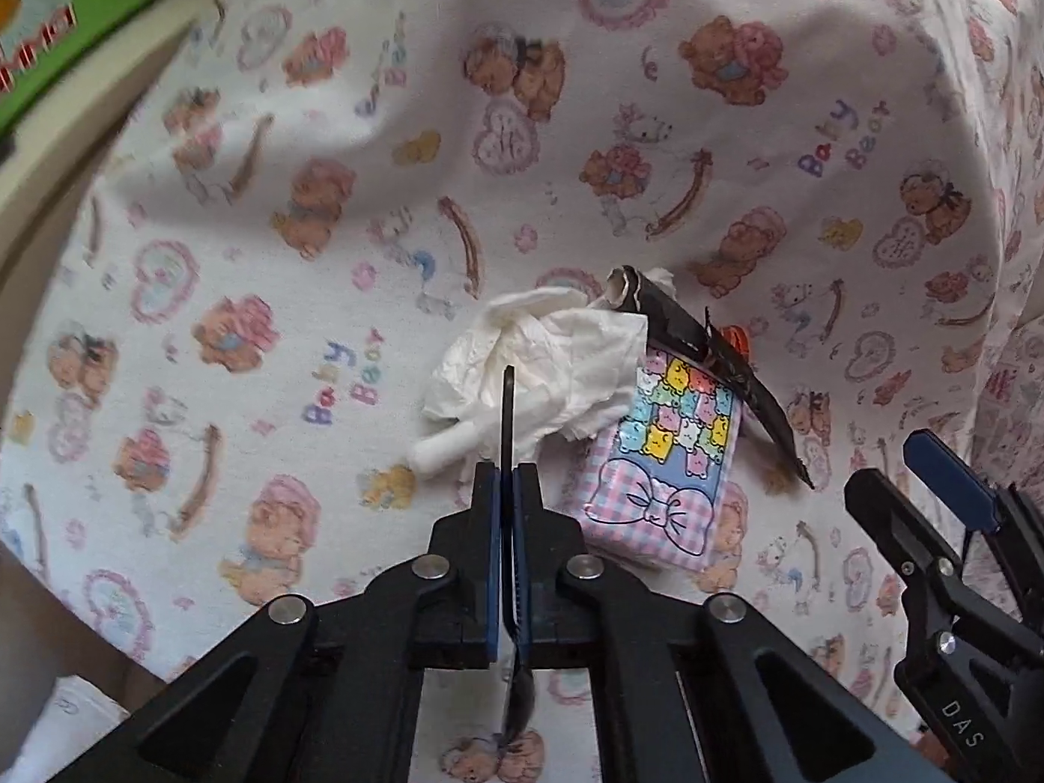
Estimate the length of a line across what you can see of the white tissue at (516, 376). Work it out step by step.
True span ≈ 6.9 cm
Edge pixels: (427, 390), (642, 357)
Apparent span = √((642 − 427)² + (390 − 357)²) = 218 px
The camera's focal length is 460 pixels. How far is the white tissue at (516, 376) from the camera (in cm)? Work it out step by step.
Distance = focal length × true span / apparent span = 460 × 6.9 / 218 = 14.6 cm
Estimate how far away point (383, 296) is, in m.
0.165
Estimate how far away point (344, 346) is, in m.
0.156
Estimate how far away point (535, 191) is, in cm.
16.1
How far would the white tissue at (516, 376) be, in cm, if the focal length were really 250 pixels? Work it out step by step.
Distance = focal length × true span / apparent span = 250 × 6.9 / 218 = 7.9 cm
